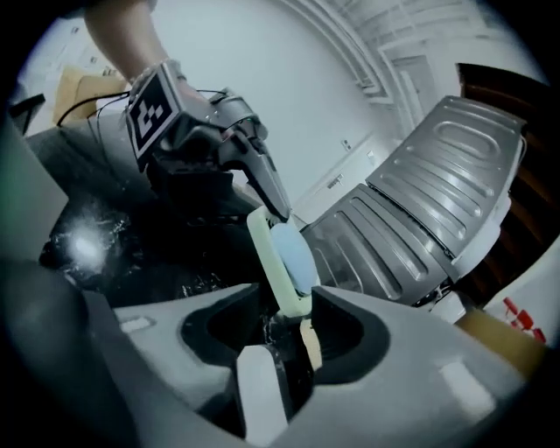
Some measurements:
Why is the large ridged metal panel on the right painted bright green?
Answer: The ridged panel on the right isn't green; it is a silvery grey.
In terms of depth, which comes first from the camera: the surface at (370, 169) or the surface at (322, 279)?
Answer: the surface at (322, 279)
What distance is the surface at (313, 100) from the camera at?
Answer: 142.6 centimetres
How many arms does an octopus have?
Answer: An octopus has eight arms.
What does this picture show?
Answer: A wide fisheye view shows gripper fingers around a pale green and light blue object, with a person's arm and a grey device above it and a ridged metallic panel to the right.
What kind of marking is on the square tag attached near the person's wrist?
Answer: It has a blocky black-and-white pattern, like a printed marker code.
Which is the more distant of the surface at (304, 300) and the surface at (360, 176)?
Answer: the surface at (360, 176)
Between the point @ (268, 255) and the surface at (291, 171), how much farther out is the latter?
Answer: 195.8 centimetres
